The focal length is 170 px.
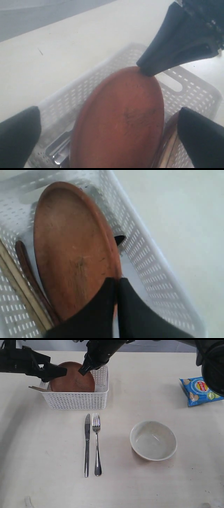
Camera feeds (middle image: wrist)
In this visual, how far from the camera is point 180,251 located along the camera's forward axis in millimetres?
254

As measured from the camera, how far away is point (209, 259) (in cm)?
25.2

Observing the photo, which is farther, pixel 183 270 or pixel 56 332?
pixel 183 270

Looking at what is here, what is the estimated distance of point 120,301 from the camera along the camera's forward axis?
9.4 cm

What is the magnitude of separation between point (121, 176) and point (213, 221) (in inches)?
6.40

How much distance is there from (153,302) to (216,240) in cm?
13.6

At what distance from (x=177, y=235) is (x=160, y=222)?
3.2 cm

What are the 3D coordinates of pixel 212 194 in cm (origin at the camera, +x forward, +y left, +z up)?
(28.5, -16.6, 8.7)

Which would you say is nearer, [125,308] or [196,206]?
[125,308]

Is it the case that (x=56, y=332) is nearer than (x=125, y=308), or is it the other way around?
(x=56, y=332)

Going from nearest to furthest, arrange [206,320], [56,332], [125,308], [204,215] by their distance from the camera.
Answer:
[56,332] → [125,308] → [206,320] → [204,215]

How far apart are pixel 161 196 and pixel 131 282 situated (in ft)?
0.484

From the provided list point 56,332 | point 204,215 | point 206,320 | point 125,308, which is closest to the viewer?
point 56,332

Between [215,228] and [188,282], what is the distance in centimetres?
9.7

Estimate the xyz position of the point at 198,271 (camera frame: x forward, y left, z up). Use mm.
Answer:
(246, -123, -35)

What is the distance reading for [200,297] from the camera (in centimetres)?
23.7

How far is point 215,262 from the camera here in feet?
0.826

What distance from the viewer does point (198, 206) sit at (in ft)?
0.911

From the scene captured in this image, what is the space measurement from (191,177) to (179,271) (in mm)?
164

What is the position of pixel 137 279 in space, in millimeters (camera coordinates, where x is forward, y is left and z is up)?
(239, -36, -45)

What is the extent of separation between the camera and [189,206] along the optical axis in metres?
0.277

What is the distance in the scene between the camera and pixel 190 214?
0.273 meters

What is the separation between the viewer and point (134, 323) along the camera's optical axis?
0.214 ft
